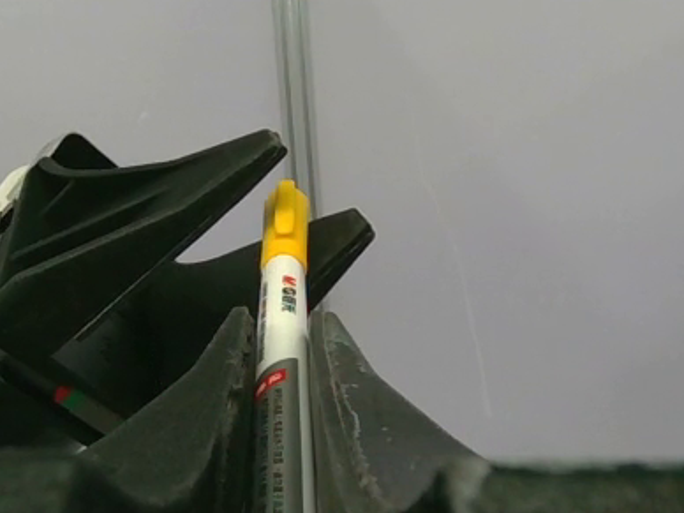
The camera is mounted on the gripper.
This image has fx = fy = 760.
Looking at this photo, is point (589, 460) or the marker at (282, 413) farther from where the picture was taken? point (589, 460)
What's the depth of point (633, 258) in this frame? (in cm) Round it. 71 cm
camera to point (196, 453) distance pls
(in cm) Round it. 8 cm
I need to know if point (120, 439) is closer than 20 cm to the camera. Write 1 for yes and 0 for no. 1
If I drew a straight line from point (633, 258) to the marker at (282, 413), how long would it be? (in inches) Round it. 26 in
